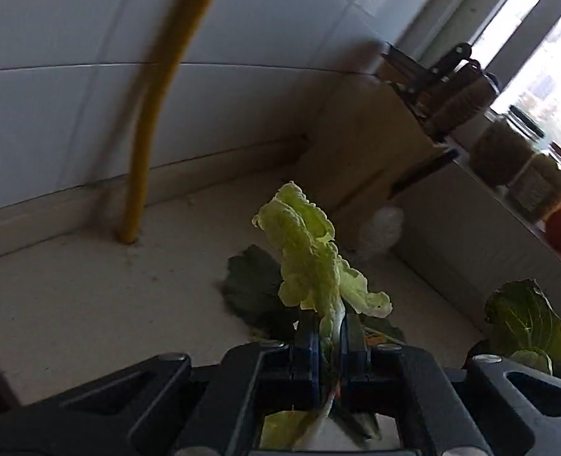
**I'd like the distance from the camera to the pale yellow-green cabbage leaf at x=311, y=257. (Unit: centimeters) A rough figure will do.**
13

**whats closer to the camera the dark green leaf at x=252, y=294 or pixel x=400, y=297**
dark green leaf at x=252, y=294

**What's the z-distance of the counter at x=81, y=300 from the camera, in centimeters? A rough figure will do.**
35

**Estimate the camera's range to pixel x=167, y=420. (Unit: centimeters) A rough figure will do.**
8

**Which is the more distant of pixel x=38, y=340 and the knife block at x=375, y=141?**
knife block at x=375, y=141

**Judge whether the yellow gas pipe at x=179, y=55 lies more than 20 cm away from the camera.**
Yes.

